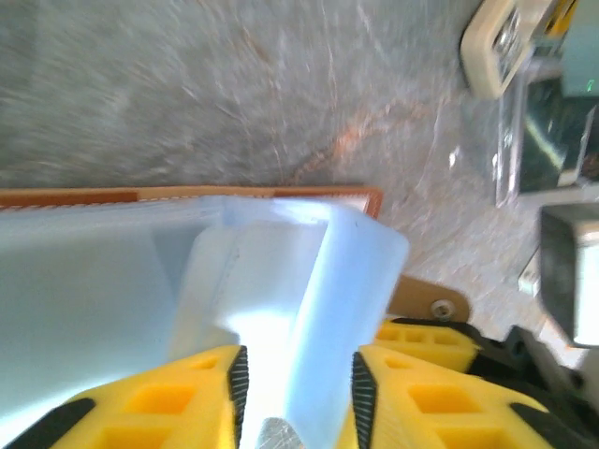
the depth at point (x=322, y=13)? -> Along the camera's viewing axis, point (x=322, y=13) is 11.2 centimetres out.
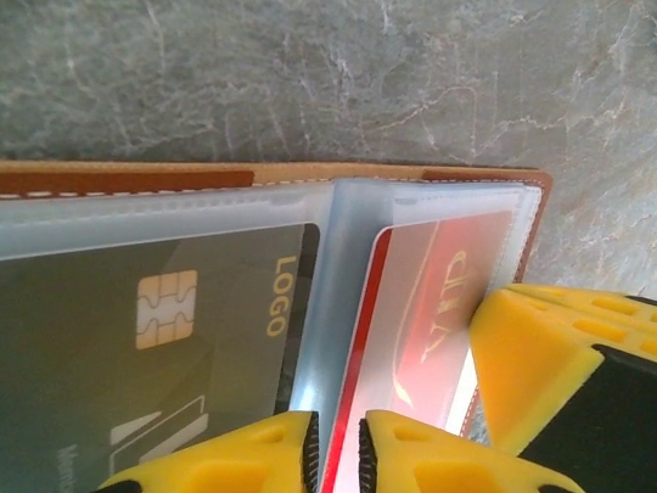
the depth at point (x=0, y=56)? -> Along the camera's viewing axis, point (x=0, y=56) is 5.3 centimetres out.
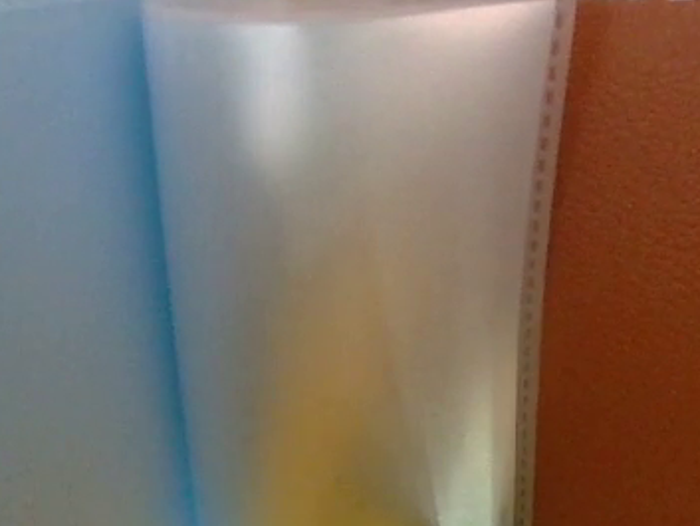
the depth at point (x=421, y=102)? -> Along the camera's viewing axis, point (x=421, y=102) is 6.4 centimetres out.
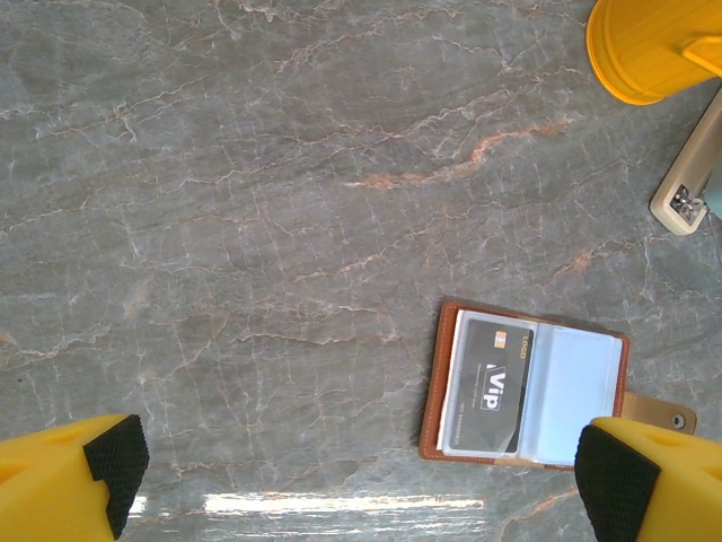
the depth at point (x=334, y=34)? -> Along the camera's viewing axis, point (x=334, y=34) is 28.4 centimetres out.
